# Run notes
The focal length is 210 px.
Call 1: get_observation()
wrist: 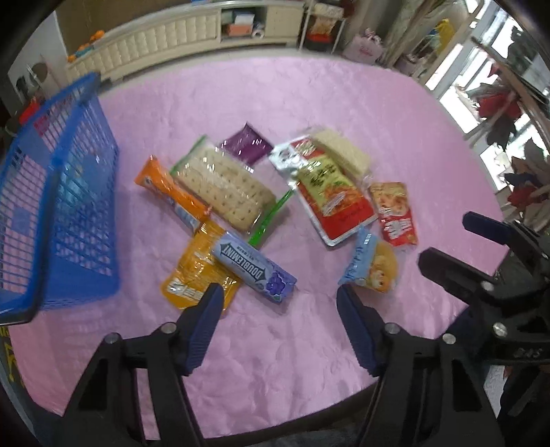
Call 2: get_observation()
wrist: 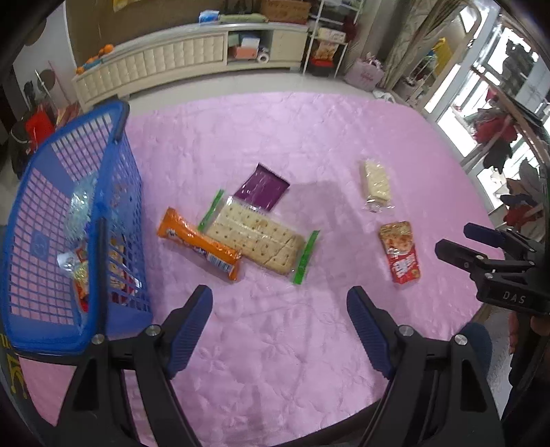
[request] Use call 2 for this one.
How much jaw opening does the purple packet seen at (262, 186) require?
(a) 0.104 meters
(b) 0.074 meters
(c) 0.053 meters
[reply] (c)
